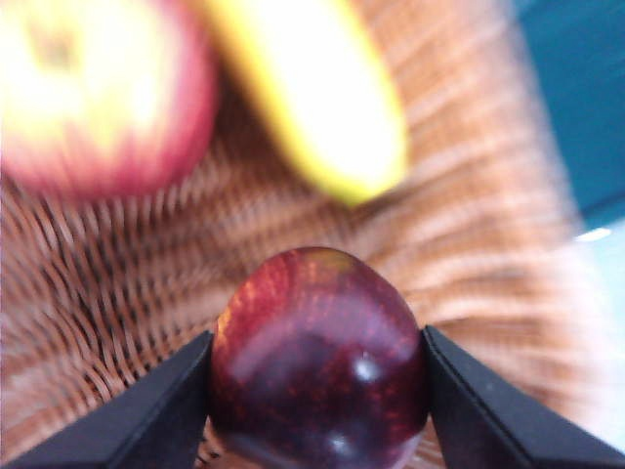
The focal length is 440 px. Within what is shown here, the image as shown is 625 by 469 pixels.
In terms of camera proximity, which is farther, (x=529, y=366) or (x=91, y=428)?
(x=529, y=366)

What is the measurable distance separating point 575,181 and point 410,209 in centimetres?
10.1

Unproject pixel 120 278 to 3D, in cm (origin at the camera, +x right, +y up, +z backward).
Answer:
(-8.4, -1.9, -18.8)

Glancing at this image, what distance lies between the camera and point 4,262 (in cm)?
16.1

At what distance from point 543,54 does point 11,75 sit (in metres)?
0.227

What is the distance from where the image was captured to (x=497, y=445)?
7.5cm

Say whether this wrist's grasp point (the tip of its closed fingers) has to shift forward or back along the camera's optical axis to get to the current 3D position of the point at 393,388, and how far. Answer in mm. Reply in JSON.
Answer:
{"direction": "back", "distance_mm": 20}

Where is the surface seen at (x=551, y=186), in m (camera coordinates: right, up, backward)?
(0.115, 0.024, -0.222)

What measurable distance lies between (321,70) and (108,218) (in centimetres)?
10.7

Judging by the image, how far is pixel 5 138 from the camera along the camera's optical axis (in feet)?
0.416

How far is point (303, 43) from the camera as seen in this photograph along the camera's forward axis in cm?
15.8

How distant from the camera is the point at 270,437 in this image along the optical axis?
0.100 metres

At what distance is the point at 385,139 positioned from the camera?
166 mm

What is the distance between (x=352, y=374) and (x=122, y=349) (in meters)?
0.127

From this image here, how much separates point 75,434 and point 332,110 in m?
0.124

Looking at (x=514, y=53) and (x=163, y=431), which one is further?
(x=514, y=53)

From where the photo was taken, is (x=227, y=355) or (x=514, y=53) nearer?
(x=227, y=355)

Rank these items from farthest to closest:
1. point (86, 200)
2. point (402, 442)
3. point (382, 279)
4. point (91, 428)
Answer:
point (86, 200), point (382, 279), point (402, 442), point (91, 428)

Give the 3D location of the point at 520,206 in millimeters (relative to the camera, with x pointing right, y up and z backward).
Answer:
(70, 10, -155)

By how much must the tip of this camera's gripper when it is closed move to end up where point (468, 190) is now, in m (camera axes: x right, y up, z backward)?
(0.052, 0.046, -0.035)

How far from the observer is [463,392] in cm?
8.8

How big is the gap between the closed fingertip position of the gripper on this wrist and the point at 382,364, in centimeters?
2.4

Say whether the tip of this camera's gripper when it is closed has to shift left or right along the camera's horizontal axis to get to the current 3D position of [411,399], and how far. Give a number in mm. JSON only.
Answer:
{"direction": "right", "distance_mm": 21}

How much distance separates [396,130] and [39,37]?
118 mm

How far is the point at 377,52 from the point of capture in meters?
0.171

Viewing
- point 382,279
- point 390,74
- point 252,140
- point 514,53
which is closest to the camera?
point 382,279

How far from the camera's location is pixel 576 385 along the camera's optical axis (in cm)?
15.6
